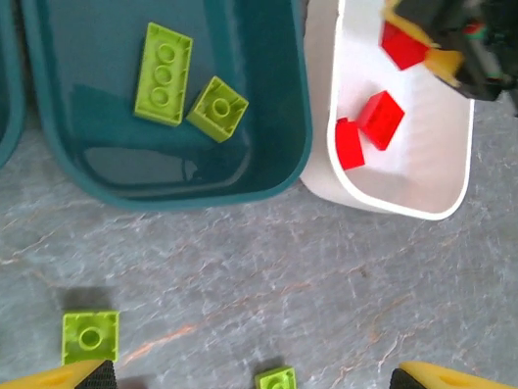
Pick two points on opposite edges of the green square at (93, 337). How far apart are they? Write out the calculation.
Actual size ≈ 3.2 cm
Edges: (62, 337), (118, 337)
Size in the image = 118 - 62 = 56 px
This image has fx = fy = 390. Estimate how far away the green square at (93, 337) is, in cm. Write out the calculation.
Depth = focal length * actual size / size in the image = 390 * 3.2 / 56 = 22.3 cm
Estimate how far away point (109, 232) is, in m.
0.260
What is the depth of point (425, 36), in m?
0.240
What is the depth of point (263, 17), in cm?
27.7
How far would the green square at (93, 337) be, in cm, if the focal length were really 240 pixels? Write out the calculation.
Depth = focal length * actual size / size in the image = 240 * 3.2 / 56 = 13.7 cm
